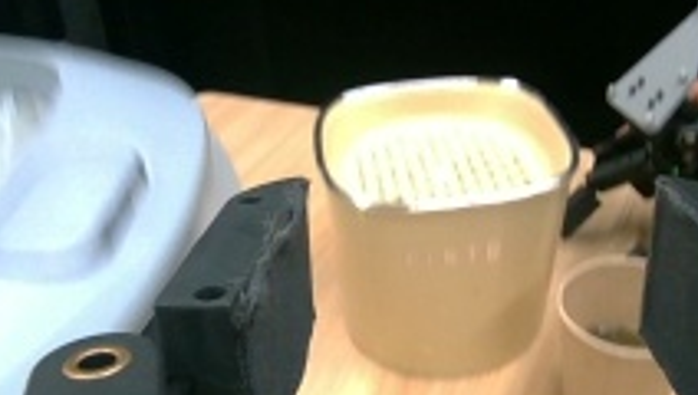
Operator: From this vantage point, how far off is the spot at (44, 218) (cm)? Just the number.
Robot: 13.5
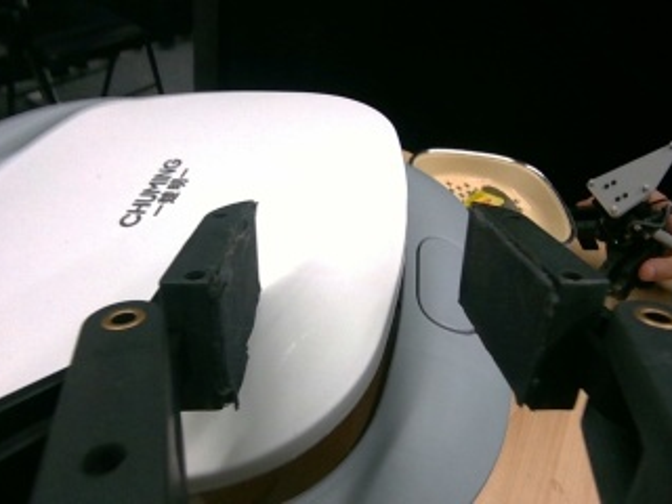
Operator: From this vantage point, how far off is the spot at (114, 334) (cm)? Just the number.
Robot: 6.8
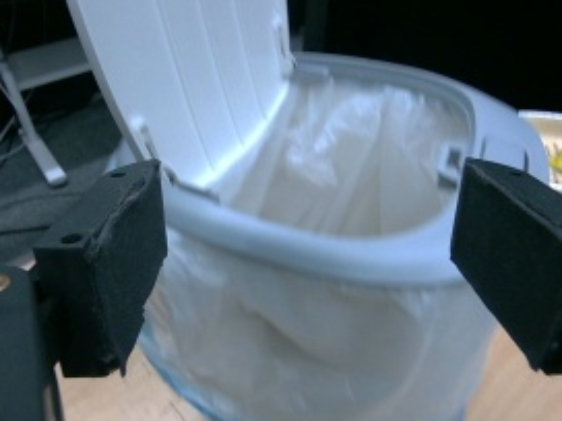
Operator: From this vantage point, how far off is the spot at (40, 188) (cm)? Just the number.
Robot: 171.9
